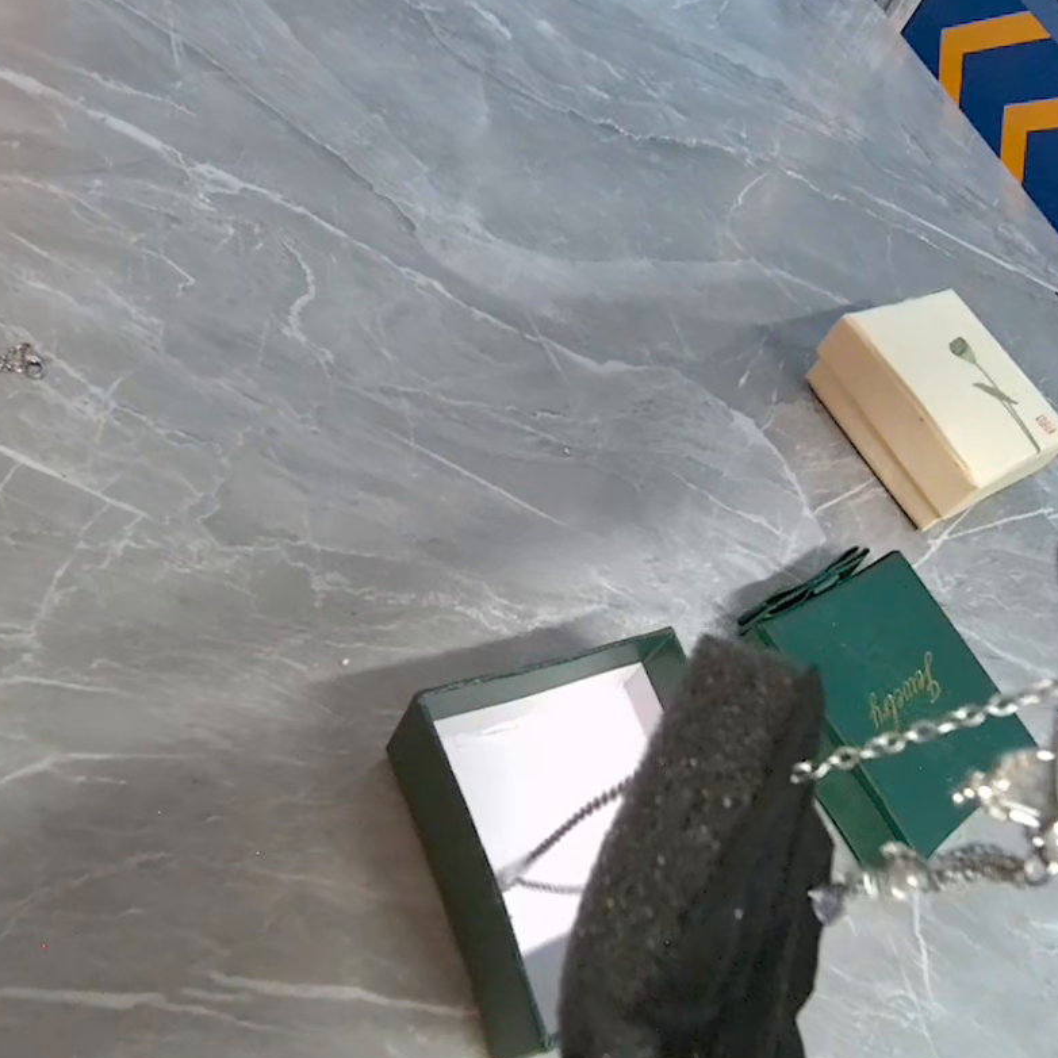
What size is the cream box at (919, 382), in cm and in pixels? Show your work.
True size ≈ 9.0 cm
Edges: (866, 312), (1001, 489)
Apparent size = √((1001 − 866)² + (489 − 312)²) = 223 px
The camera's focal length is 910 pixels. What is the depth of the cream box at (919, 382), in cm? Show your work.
Depth = focal length × true size / apparent size = 910 × 9.0 / 223 = 36.7 cm
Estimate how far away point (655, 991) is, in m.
0.095
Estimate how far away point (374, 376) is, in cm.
30.2
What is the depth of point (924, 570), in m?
0.381
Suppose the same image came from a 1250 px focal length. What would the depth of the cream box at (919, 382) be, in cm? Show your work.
Depth = focal length × true size / apparent size = 1250 × 9.0 / 223 = 50.4 cm
